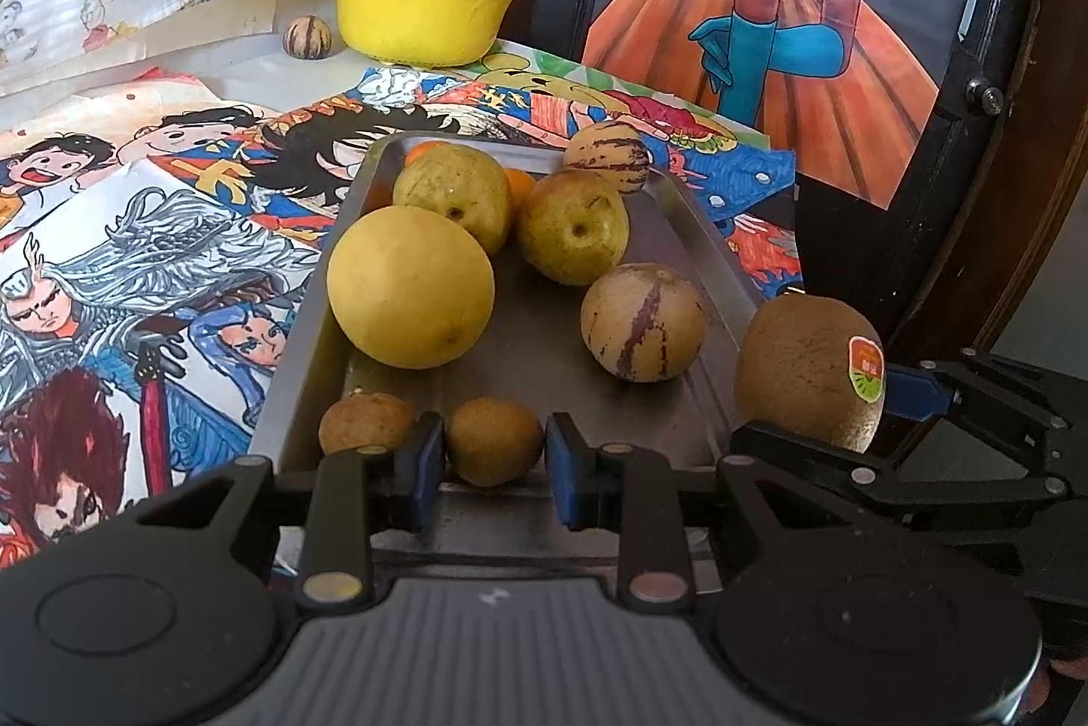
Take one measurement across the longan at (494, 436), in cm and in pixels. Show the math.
Actual size ≈ 2.5 cm
Edges: (489, 397), (501, 486)
Apparent size = √((501 − 489)² + (486 − 397)²) = 90 px
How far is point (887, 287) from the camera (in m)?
0.86
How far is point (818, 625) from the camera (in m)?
0.05
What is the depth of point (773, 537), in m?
0.07
